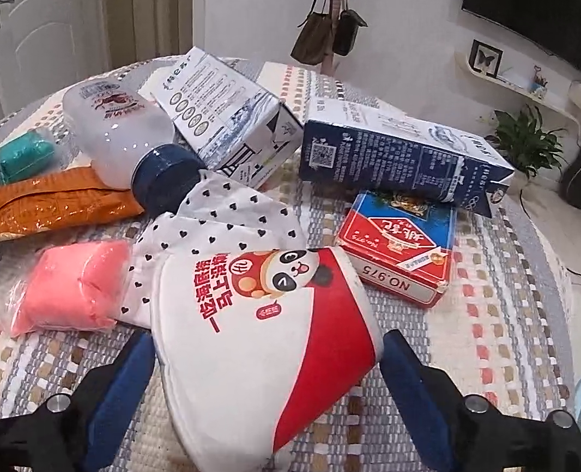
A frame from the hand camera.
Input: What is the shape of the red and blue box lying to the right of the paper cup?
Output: It is a small rectangular box.
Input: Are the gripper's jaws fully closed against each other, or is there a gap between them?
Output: There is a gap between them.
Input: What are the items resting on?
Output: A table covered with a patterned cloth.
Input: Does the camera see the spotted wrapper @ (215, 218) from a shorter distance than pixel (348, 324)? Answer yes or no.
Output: no
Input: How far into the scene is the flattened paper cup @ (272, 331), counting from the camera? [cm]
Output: 10.3 cm
